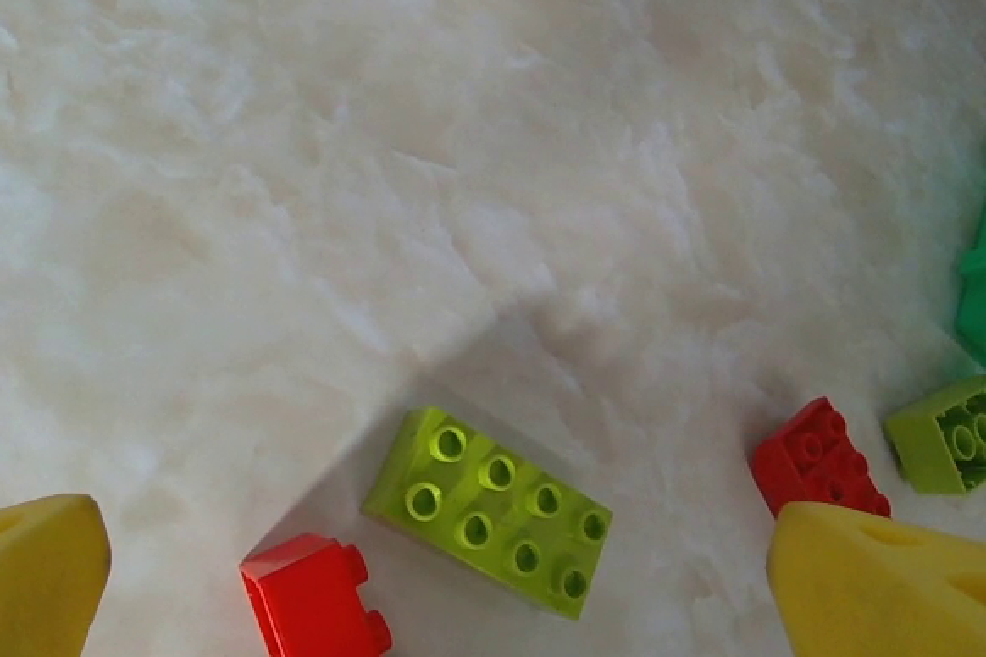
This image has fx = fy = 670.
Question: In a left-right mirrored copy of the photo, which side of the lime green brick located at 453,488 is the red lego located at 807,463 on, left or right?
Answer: Left.

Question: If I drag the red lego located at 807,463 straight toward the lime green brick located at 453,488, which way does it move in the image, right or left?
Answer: Left.

